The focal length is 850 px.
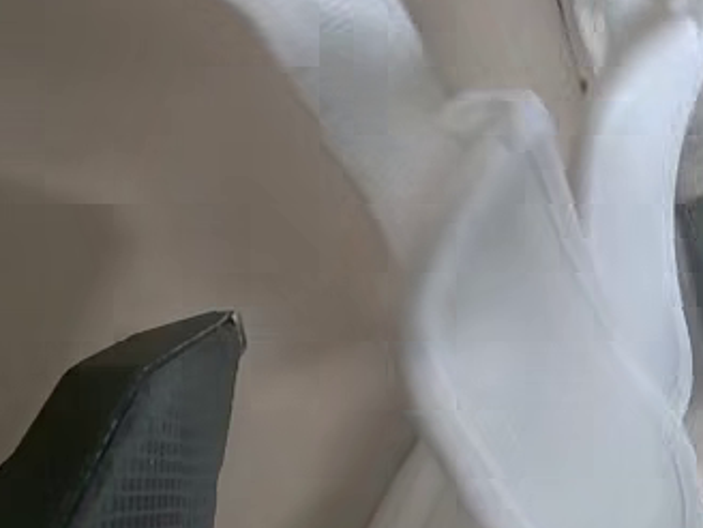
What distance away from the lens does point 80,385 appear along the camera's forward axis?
7.7 cm

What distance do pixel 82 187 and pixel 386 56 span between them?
4.1 centimetres

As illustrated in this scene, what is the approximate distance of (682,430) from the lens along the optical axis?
134 mm

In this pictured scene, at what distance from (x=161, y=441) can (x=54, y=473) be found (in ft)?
0.04

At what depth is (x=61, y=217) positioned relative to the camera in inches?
4.26

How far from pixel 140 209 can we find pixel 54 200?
1.2 cm

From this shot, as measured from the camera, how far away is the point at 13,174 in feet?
0.34

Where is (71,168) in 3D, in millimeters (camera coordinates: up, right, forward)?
(12, -34, 111)

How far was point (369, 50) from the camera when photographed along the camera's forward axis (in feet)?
0.34

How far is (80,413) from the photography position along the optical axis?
0.07m

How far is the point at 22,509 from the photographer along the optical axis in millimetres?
65

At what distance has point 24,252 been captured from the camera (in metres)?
0.10

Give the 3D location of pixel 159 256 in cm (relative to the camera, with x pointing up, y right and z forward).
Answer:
(0.1, -2.5, 11.8)

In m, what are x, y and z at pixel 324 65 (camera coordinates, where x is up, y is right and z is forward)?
(0.024, -0.003, 0.103)

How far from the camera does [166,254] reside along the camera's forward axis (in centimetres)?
11.9
